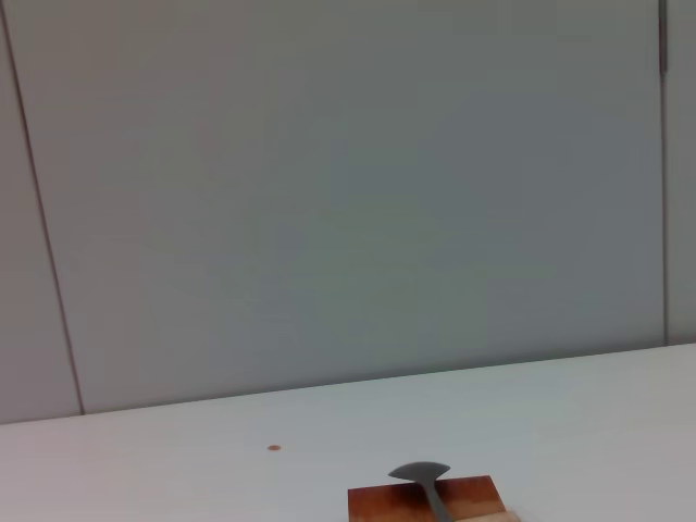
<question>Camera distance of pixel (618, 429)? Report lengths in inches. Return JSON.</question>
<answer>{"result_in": 13.6}</answer>
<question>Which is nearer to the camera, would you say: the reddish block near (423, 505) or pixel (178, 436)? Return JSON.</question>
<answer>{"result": "reddish block near (423, 505)"}</answer>
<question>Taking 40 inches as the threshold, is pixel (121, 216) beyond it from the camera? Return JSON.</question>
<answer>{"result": false}</answer>
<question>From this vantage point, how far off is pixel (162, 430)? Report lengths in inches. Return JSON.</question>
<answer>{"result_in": 16.2}</answer>
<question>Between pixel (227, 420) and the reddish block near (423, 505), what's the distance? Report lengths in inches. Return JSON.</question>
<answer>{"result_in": 7.2}</answer>
